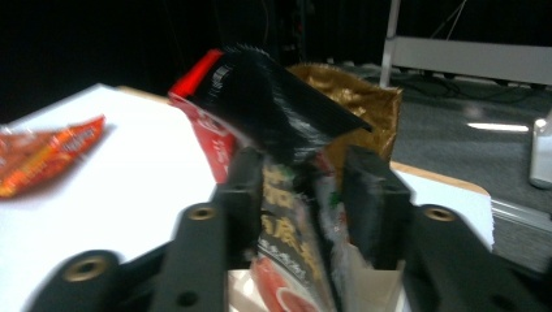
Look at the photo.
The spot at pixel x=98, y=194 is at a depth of 38.2 centimeters.
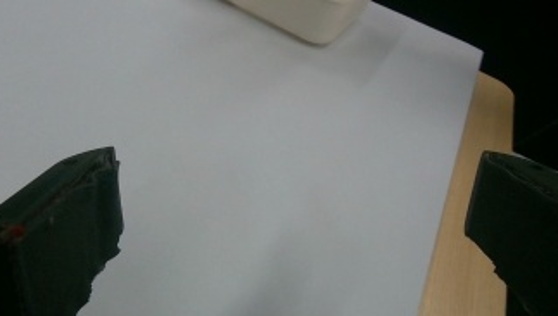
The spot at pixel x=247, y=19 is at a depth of 36.9 centimeters.
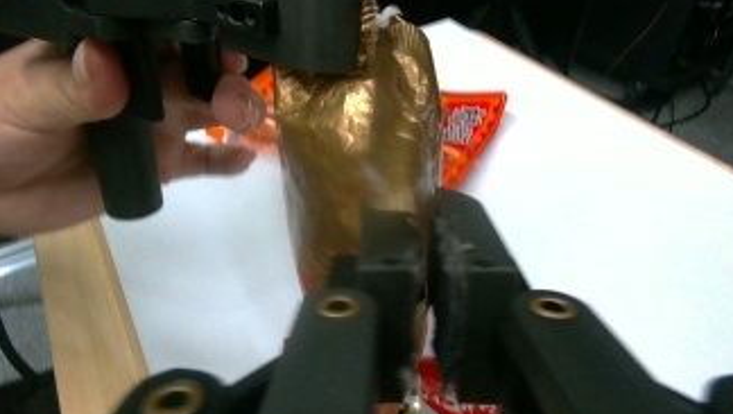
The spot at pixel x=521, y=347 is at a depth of 6.6 centimeters.
